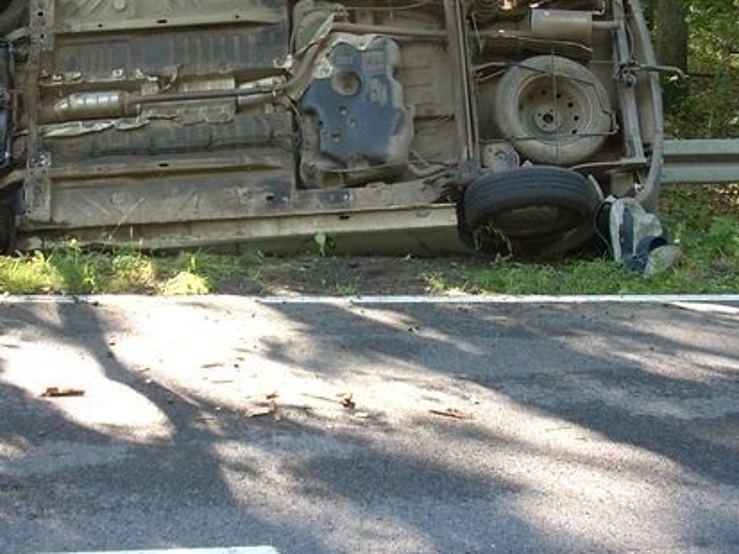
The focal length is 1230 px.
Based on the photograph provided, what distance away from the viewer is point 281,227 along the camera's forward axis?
801 cm

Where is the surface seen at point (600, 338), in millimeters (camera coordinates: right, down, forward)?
(1090, 287, 5985)

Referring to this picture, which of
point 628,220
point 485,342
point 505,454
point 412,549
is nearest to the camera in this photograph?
point 412,549

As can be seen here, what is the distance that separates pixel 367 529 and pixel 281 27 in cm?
514

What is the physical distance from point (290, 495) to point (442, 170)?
4444mm

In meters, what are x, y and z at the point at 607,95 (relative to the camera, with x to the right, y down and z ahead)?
(1.66, -1.27, 8.67)

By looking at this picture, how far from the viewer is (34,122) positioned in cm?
811

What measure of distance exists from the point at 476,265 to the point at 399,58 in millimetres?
1582

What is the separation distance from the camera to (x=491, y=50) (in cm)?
877

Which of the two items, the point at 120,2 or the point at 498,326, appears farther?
the point at 120,2

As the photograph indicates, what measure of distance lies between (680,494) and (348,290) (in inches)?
117

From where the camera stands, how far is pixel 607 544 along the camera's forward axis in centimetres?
389

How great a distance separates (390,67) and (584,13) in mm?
1498

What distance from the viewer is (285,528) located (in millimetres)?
3865

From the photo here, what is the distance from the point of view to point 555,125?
28.3ft

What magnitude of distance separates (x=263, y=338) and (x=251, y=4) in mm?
3376

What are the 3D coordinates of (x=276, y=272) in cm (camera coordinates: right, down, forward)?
(-56, -3, 736)

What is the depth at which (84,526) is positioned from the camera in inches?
149

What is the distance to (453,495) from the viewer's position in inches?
164

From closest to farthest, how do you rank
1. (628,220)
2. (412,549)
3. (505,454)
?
(412,549)
(505,454)
(628,220)

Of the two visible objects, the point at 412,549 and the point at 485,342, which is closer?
the point at 412,549

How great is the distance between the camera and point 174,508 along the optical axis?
3949 millimetres

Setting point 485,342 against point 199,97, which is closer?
point 485,342
